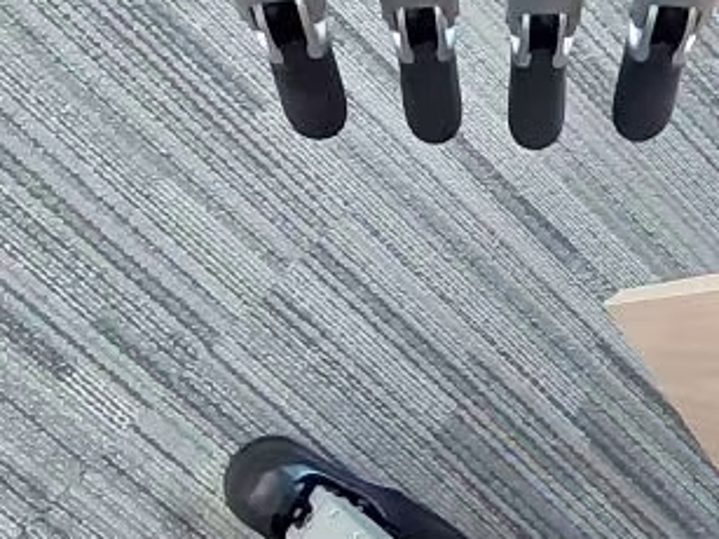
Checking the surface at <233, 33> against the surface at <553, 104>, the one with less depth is the surface at <553, 104>.
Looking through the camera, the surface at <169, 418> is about 20 in away.
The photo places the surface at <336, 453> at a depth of 20 in.
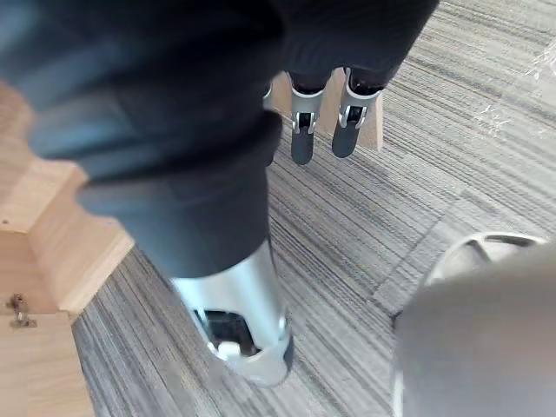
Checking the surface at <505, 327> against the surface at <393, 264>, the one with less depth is the surface at <505, 327>.
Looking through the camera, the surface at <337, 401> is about 20 in away.
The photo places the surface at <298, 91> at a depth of 5 in.
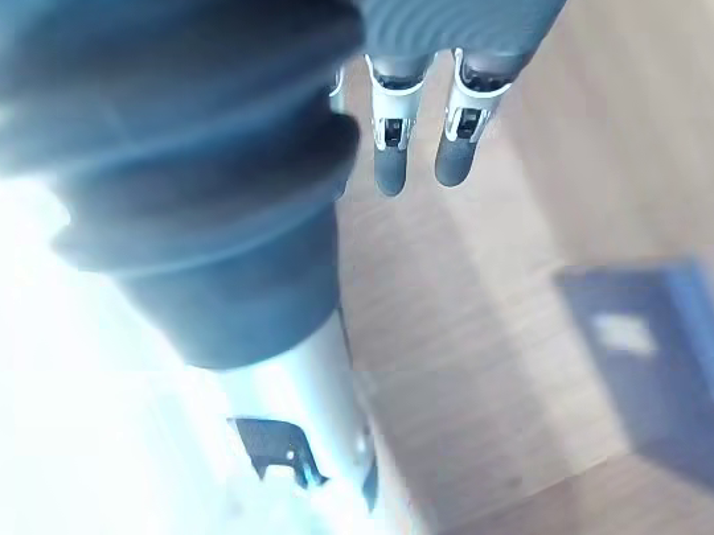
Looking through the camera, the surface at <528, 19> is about 3 in away.
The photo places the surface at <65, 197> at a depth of 3 in.
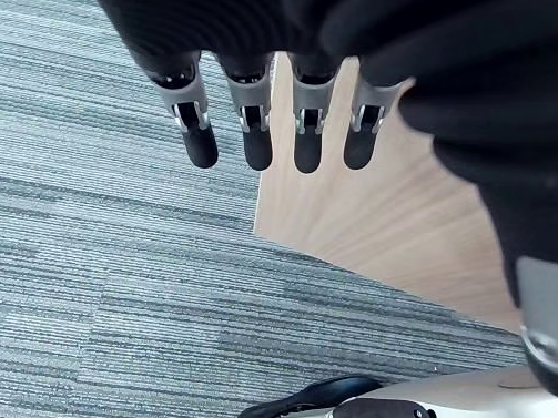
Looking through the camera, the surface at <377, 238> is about 11 in away.
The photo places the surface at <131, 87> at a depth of 21 in.
